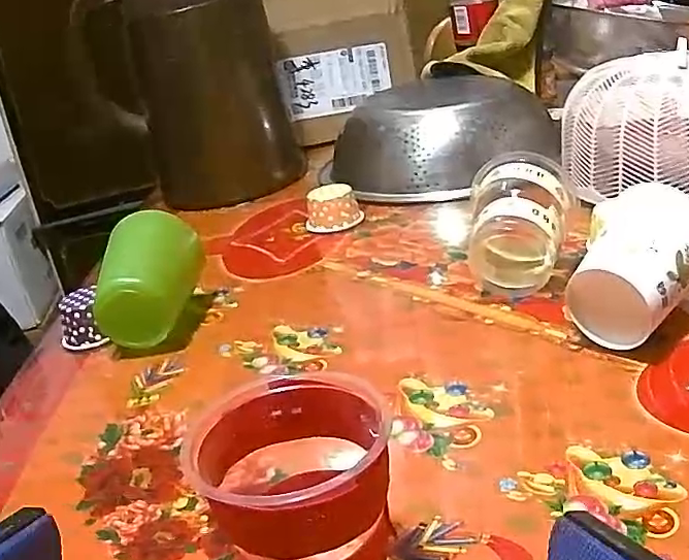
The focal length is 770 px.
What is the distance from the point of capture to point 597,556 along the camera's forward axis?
0.356 feet

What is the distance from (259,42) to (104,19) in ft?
0.528

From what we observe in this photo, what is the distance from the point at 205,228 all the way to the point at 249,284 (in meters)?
0.164

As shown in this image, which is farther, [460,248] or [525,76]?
[525,76]

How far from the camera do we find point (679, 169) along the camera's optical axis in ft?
1.714

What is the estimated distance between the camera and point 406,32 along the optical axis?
854mm

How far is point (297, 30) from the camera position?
2.765 feet

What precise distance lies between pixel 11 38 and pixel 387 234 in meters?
1.021

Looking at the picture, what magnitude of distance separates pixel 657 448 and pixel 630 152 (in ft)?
0.936

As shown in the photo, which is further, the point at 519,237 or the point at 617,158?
the point at 617,158

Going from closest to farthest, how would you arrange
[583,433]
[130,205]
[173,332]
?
[583,433], [173,332], [130,205]

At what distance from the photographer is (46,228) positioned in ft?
4.740

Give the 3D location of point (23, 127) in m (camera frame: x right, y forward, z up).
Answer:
(-0.609, 1.360, 0.300)

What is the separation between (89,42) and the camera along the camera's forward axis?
71.6 cm

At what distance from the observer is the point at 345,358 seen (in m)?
0.456

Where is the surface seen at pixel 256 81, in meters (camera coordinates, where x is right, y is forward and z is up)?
(-0.087, 0.749, 0.199)

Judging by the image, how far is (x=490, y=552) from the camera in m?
0.296

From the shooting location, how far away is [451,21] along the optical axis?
89.5 centimetres

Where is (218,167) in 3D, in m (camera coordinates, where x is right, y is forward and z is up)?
(-0.125, 0.756, 0.113)

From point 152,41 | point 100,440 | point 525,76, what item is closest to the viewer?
point 100,440

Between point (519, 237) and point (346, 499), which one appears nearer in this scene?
point (346, 499)

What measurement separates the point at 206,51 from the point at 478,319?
0.412 m

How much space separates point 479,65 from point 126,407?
558 mm
